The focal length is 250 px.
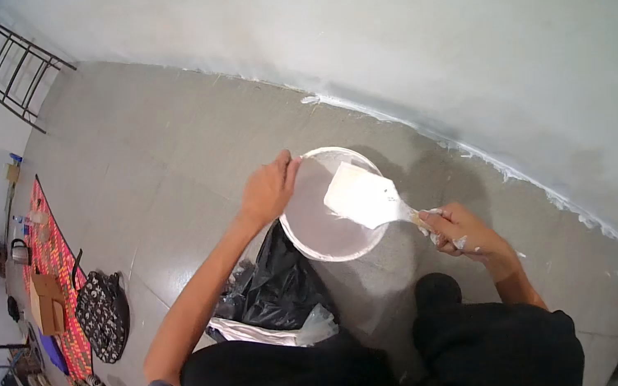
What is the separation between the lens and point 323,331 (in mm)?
473

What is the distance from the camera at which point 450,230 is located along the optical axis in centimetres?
29.3

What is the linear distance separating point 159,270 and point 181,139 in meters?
0.43

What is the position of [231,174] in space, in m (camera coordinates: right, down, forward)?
(-0.221, -0.051, 0.694)

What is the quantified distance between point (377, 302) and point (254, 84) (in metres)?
0.72

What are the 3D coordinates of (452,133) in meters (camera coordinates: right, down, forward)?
(0.361, -0.150, 0.554)

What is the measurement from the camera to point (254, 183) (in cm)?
36.0

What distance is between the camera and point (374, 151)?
616 millimetres

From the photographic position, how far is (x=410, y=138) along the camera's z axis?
0.61m

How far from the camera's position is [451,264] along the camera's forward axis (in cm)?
51.1

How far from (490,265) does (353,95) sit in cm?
51.1

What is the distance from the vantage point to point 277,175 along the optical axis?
36.3 cm

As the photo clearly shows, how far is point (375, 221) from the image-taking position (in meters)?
0.35

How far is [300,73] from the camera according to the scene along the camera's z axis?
62.8 cm

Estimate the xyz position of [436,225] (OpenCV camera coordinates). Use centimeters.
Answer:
(17.0, 4.4, 30.8)

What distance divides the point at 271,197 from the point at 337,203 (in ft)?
0.33

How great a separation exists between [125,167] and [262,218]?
2.751 feet
